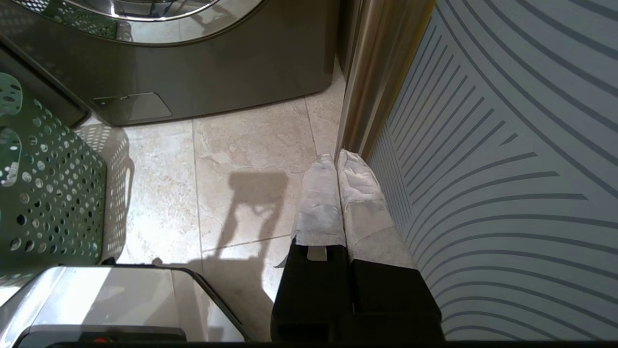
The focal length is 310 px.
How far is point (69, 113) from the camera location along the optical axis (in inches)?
34.07

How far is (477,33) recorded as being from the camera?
0.654 ft

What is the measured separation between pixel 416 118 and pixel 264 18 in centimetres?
46.3

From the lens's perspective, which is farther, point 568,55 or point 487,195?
point 487,195

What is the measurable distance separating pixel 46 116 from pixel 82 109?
27.3 centimetres

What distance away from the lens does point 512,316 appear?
0.208 metres

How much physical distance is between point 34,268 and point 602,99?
2.576ft

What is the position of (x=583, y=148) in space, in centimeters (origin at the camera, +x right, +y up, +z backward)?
(12.6, 1.1, -14.0)

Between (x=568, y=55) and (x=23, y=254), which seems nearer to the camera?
(x=568, y=55)

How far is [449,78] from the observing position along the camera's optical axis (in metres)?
0.241

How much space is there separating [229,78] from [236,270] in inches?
18.67

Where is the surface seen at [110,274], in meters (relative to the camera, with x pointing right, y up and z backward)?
(-0.332, -0.170, -0.520)

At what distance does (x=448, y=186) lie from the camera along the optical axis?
27.0cm

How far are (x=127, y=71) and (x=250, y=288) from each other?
1.880 ft

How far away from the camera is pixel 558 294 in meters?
0.167

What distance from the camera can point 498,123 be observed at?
0.194 m

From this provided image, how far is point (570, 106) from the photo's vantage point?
14.3cm

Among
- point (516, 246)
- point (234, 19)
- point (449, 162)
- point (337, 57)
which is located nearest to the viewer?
point (516, 246)

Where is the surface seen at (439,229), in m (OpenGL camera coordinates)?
(0.125, -0.054, -0.299)

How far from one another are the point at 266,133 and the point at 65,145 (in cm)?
47.0

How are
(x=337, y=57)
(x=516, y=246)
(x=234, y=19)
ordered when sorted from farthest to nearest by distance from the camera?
(x=337, y=57)
(x=234, y=19)
(x=516, y=246)

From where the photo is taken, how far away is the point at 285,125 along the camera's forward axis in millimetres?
911

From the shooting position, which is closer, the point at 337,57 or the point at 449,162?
the point at 449,162
